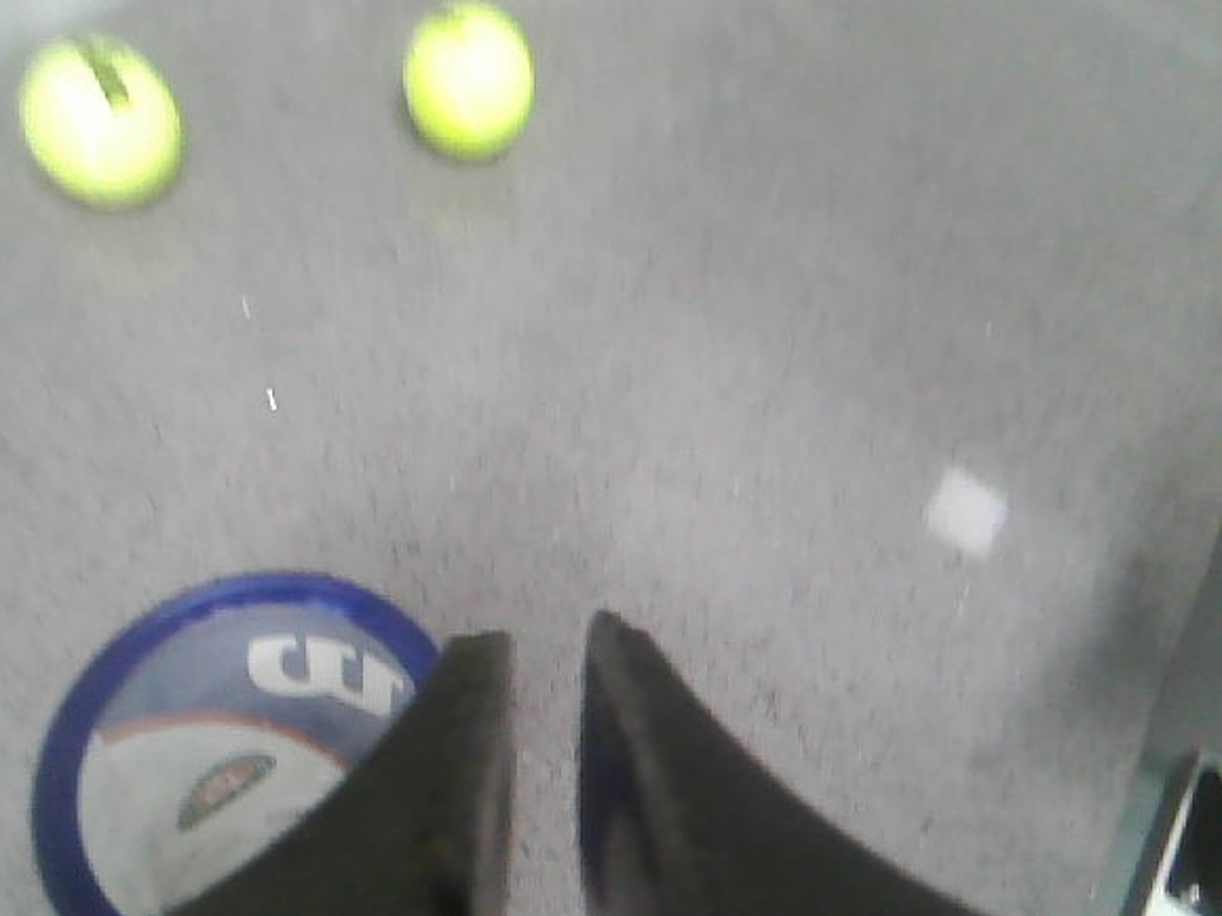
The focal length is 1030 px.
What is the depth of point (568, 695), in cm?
42.3
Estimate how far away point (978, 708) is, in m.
0.45
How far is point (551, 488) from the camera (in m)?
0.47
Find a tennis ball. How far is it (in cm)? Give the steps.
Location: (469, 62)
Edge pixels: (404, 80), (532, 80)
Apparent size = 532 - 404 = 128 px
Physical size ≈ 6.6 cm
Distance from the camera = focal length * physical size / apparent size = 1030 * 6.6 / 128 = 53.1 cm
